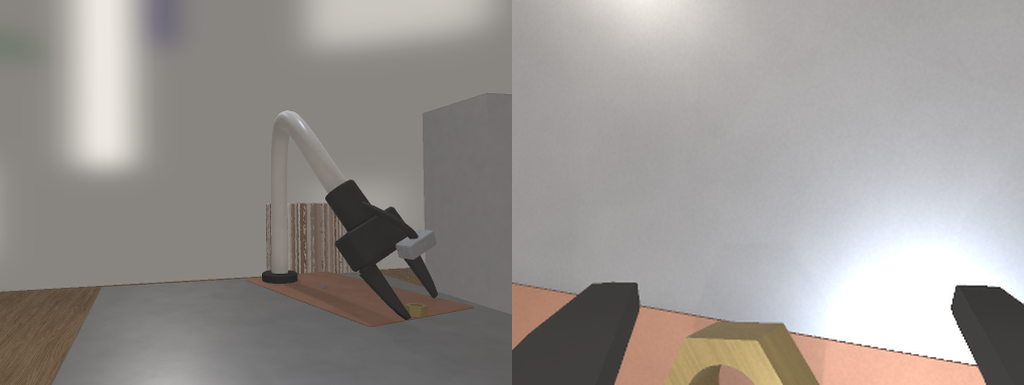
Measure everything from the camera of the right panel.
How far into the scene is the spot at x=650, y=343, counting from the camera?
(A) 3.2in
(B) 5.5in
(B) 5.5in
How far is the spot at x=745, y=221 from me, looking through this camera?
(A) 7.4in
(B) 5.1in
(B) 5.1in
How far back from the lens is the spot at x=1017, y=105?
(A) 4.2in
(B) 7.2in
(A) 4.2in
